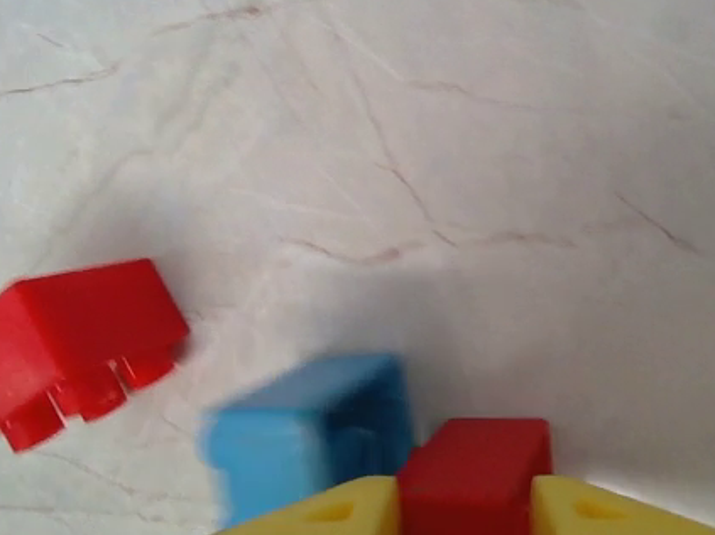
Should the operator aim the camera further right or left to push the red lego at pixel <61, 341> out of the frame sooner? right
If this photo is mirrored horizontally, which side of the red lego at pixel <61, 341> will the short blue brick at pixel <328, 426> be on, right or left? left
